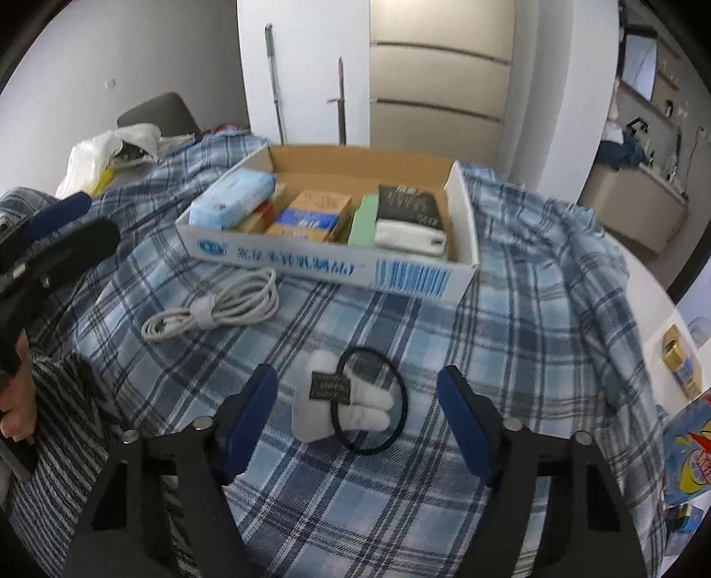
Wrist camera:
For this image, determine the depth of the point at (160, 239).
Estimated at 0.239 meters.
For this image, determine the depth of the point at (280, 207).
Estimated at 0.260 meters.
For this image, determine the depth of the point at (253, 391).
Estimated at 0.089 meters.
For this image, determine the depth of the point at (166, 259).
Estimated at 0.223 meters.
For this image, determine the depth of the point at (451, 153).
Estimated at 0.934 meters.
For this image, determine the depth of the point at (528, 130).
Estimated at 1.021 meters.
